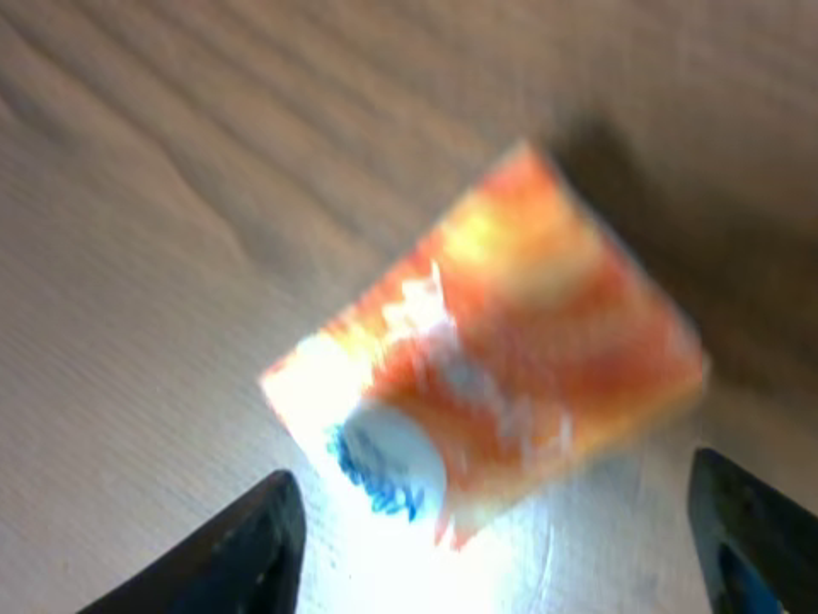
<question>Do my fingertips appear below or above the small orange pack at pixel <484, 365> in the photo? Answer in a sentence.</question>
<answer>In the photo, the fingertips are below the small orange pack at pixel <484, 365>.</answer>
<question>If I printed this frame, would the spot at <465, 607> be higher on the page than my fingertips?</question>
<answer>No.</answer>
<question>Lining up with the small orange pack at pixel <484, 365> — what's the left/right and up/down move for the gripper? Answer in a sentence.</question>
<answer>Slide 0.001 meters to the right and 0.021 meters up.</answer>
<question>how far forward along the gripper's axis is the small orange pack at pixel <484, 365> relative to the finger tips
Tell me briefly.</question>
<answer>0.012 meters from the fingertips.</answer>
